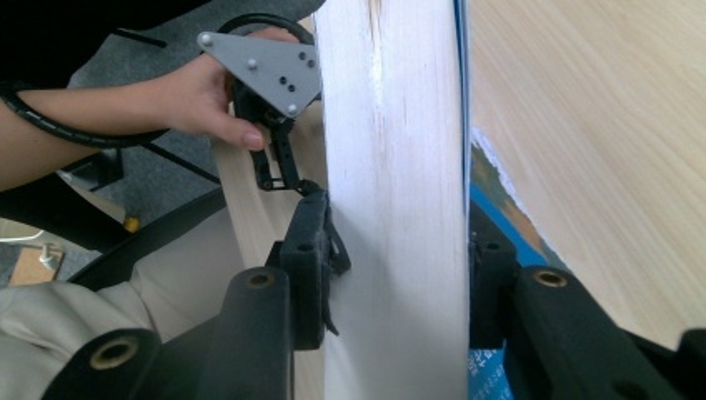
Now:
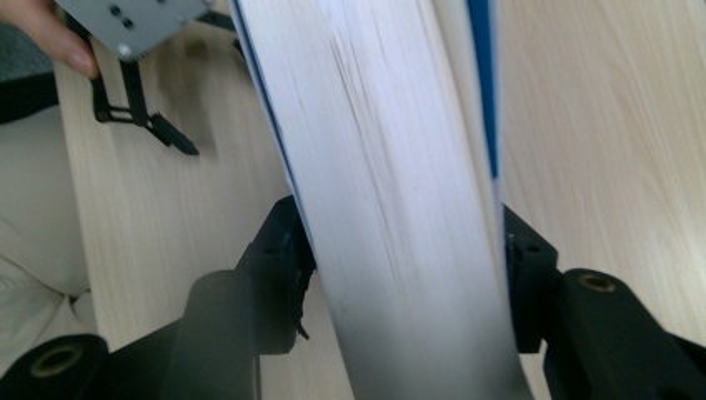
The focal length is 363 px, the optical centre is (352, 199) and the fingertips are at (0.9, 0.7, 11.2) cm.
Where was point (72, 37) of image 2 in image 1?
[245, 123]
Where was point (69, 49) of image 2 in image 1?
[244, 131]
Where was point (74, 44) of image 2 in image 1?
[247, 127]
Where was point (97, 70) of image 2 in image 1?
[263, 144]
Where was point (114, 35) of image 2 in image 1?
[284, 99]
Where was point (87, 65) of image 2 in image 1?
[258, 139]
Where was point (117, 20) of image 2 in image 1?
[285, 87]
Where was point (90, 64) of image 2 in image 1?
[260, 137]
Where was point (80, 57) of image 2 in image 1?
[253, 134]
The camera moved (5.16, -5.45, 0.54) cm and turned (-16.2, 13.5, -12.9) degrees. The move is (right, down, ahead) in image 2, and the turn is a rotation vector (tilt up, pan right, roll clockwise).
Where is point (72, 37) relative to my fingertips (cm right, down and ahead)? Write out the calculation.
In image 1: (245, 123)
Lens distortion: small
With the camera's turn undone = (245, 123) rotated by (16.2, -13.5, 12.9) degrees = (161, -49)
Shift in x = 161 − 72 = 89 px
Pixels from centre = 161 − 352 = -191 px
Depth = (focal length × move right − pixels from centre × move ahead) / shift = (363 × 5.16 − (-191) × 0.54) / 89 = (1873.08 − (-103.14)) / 89 = 1976.22 / 89 = 22.2 cm
Right of the camera ≈ -17.3 cm
Down from the camera ≈ -10.0 cm
From the fingertips = (right, down, depth) − fingertips = (-17.3, -10.0, 22.2) − (0.9, 0.7, 11.2) = (-18.2, -10.7, 11.0) cm
Between the fingers? no
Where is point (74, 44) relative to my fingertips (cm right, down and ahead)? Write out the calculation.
In image 1: (247, 127)
Lens distortion: small
With the camera's turn undone = (247, 127) rotated by (16.2, -13.5, 12.9) degrees = (163, -43)
Shift in x = 163 − 74 = 89 px
Pixels from centre = 163 − 352 = -189 px
Depth = (focal length × move right − pixels from centre × move ahead) / shift = (363 × 5.16 − (-189) × 0.54) / 89 = (1873.08 − (-102.06)) / 89 = 1975.14 / 89 = 22.2 cm
Right of the camera ≈ -17.2 cm
Down from the camera ≈ -9.5 cm
From the fingertips = (right, down, depth) − fingertips = (-17.2, -9.5, 22.2) − (0.9, 0.7, 11.2) = (-18.1, -10.2, 11.0) cm
Between the fingers? no
